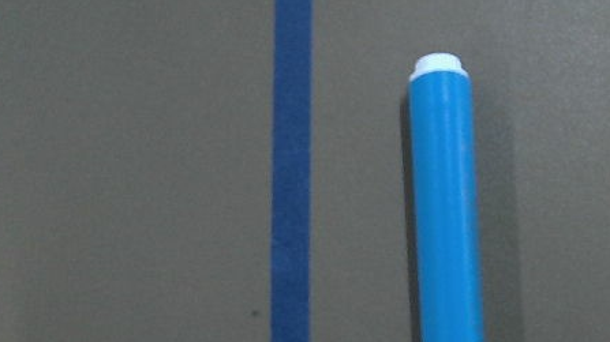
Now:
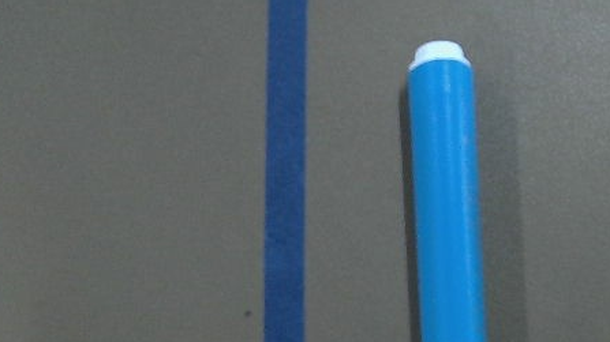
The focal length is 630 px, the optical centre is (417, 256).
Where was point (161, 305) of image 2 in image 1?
[173, 306]
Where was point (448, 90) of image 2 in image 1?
[447, 100]
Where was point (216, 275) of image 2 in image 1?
[225, 277]
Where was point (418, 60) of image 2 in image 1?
[418, 71]
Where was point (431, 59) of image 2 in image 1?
[431, 70]
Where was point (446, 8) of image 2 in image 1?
[446, 21]
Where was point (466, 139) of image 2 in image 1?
[464, 147]
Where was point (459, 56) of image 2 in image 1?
[457, 67]
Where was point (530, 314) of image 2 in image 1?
[526, 313]
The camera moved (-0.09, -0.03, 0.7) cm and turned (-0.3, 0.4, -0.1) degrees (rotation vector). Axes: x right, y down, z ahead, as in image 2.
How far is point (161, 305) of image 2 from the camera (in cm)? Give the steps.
In image 1: (173, 306)
Lens distortion: small
With the camera's turn undone = (173, 306) rotated by (0.3, -0.4, 0.1) degrees = (168, 302)
Shift in x = 168 - 161 = 7 px, too small to triangulate
Depth: about 15.7 cm
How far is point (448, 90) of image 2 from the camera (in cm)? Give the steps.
In image 1: (447, 100)
Lens distortion: small
With the camera's turn undone = (447, 100) rotated by (0.3, -0.4, 0.1) degrees = (443, 97)
Shift in y = 97 - 90 = 7 px, too small to triangulate
Depth: about 14.7 cm
